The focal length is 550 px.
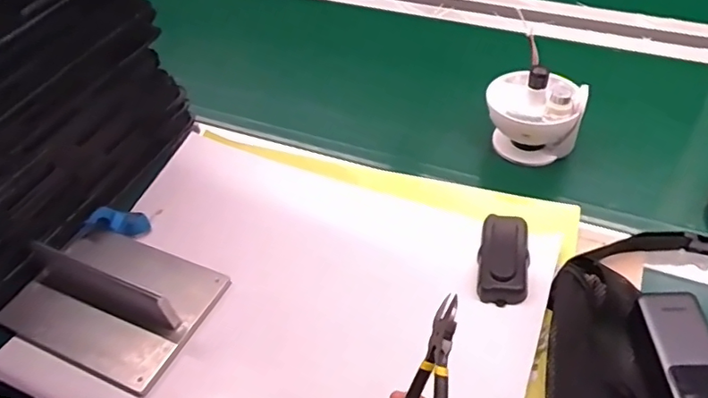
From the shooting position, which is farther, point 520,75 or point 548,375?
point 520,75

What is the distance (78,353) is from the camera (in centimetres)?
55.4

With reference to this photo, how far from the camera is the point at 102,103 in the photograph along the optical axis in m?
0.640

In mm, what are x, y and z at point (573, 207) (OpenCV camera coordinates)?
(258, 10, 623)

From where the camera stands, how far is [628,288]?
20.08 inches

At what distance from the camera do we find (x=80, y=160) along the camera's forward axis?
0.639 metres

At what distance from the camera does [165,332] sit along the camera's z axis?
557 mm

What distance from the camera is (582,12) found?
971 millimetres

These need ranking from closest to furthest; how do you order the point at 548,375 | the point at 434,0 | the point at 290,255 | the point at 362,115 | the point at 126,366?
1. the point at 548,375
2. the point at 126,366
3. the point at 290,255
4. the point at 362,115
5. the point at 434,0

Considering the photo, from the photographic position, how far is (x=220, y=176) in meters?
0.697

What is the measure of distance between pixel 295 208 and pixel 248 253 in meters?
0.077

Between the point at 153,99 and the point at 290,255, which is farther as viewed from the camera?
the point at 153,99

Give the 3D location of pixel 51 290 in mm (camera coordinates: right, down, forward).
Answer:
(-325, 98, 613)

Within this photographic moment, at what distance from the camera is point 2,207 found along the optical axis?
563mm

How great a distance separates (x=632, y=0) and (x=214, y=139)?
113.8cm

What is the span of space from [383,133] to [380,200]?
272 mm

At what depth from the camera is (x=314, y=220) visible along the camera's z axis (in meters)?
0.644

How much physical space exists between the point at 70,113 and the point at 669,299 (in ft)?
2.066

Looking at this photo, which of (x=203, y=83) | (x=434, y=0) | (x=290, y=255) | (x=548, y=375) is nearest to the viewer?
(x=548, y=375)

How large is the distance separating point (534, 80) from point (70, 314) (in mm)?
583

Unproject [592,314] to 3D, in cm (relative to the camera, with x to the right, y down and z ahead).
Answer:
(22.6, 10.9, 50.2)

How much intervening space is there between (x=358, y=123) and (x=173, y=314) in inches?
18.08

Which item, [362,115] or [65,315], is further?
[362,115]
